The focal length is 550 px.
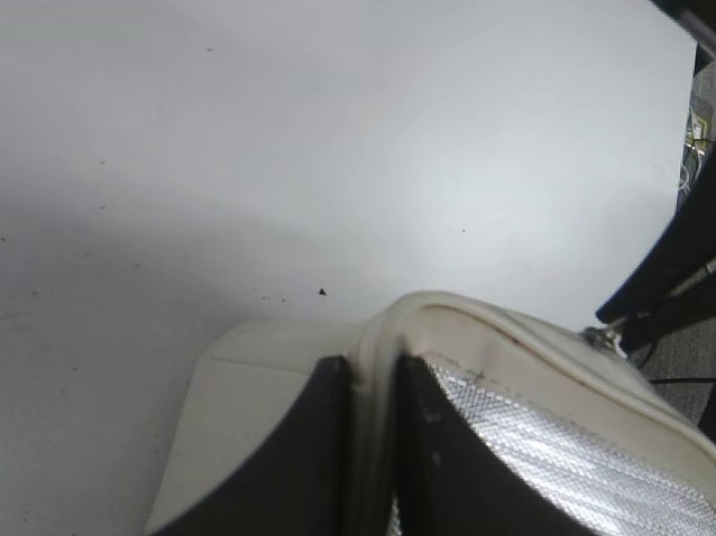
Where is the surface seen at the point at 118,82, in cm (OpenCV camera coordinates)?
(-10.7, -8.3, 24.5)

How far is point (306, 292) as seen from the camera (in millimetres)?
265

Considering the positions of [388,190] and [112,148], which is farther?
[388,190]

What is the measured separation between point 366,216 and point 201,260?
86 mm

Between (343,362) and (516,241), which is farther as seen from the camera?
(516,241)

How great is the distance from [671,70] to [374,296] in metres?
0.30

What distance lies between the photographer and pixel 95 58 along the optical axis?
243 mm

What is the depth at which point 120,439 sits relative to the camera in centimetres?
22.4

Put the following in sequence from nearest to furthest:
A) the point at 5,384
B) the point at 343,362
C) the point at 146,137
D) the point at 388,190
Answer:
the point at 343,362, the point at 5,384, the point at 146,137, the point at 388,190

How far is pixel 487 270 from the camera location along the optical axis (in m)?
0.31

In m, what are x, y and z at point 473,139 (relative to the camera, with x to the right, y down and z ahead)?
(0.067, -0.075, 0.320)

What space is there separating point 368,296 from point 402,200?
0.186 feet

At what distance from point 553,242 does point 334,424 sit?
274 mm

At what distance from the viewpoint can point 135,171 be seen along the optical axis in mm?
242

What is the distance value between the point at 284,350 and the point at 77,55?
15.8 cm

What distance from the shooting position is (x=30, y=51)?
23.3cm

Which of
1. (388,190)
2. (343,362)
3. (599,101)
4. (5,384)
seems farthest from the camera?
(599,101)

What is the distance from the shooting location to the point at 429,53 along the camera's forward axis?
317 mm

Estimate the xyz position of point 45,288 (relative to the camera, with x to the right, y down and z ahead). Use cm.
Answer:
(-12.4, 0.8, 22.2)

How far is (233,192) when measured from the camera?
25.9 cm

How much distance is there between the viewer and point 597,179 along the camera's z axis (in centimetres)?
35.5

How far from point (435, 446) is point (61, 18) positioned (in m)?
0.25

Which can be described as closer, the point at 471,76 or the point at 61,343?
the point at 61,343
